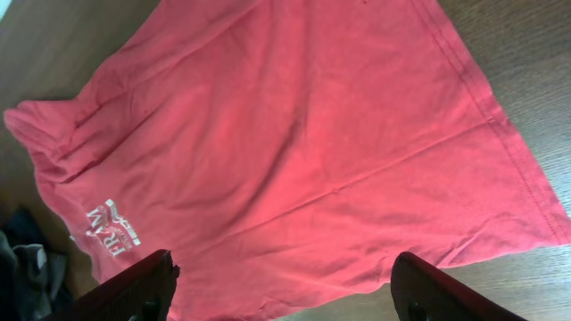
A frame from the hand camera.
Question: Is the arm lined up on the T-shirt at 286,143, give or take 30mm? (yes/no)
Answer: no

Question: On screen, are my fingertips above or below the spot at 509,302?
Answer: above

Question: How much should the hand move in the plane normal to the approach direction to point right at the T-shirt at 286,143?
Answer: right 3mm and down 48mm

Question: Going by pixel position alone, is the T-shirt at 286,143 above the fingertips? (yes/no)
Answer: yes

